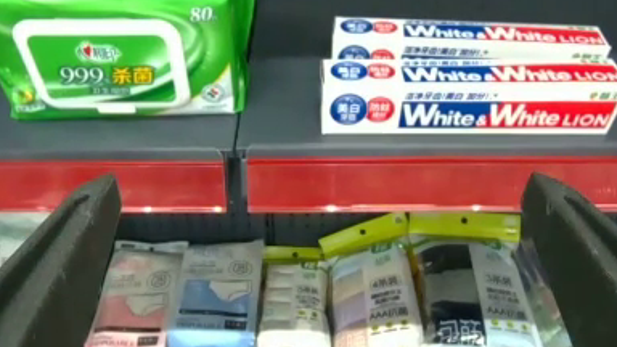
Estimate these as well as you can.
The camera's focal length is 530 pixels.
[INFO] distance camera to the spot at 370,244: 31.6 in
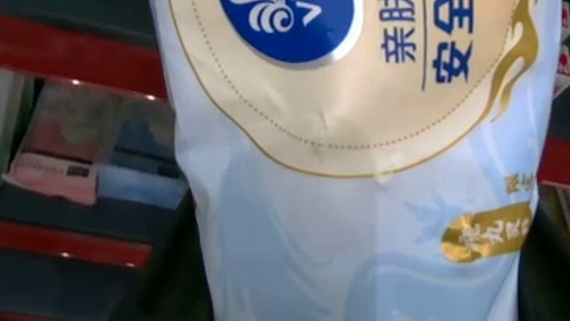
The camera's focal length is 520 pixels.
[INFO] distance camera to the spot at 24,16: 13.9 in
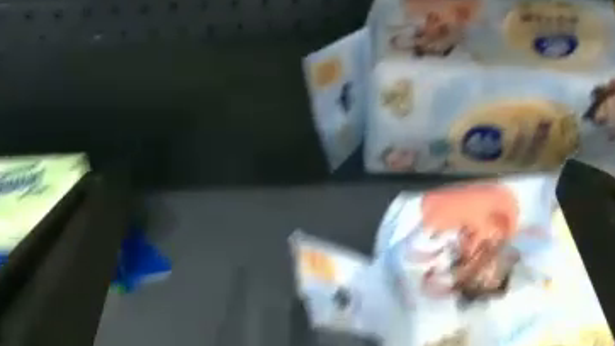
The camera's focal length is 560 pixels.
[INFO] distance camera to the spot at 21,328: 3.1 in
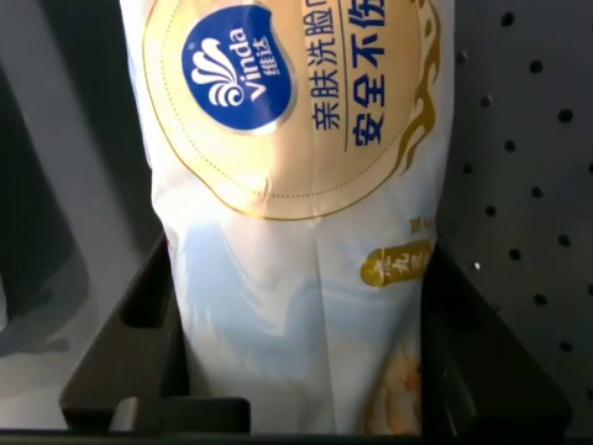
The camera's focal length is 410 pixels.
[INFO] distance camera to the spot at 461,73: 9.1 in
